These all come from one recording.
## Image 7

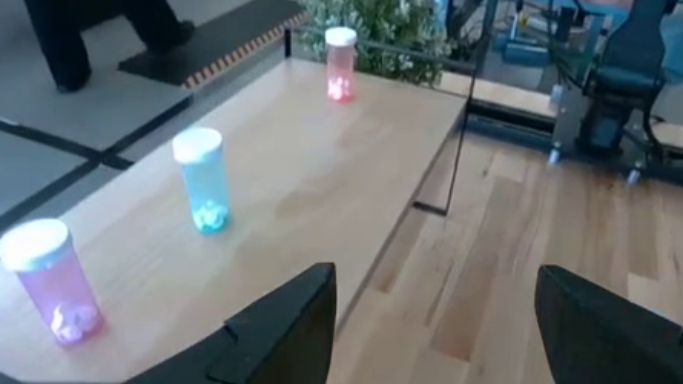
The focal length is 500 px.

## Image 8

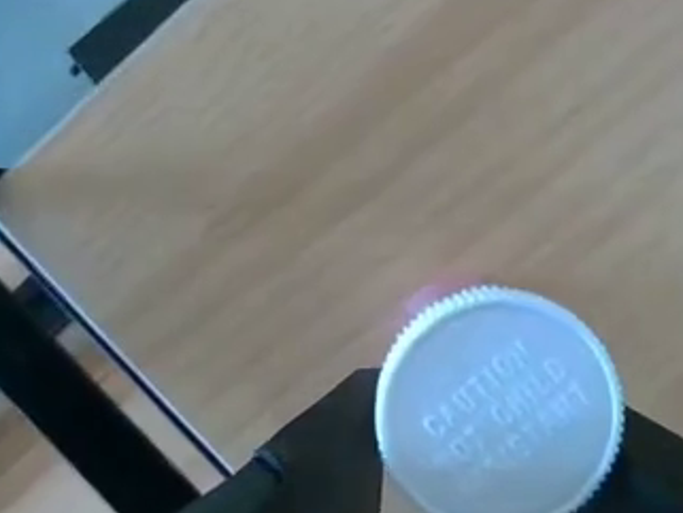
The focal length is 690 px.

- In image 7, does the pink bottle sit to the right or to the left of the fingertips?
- left
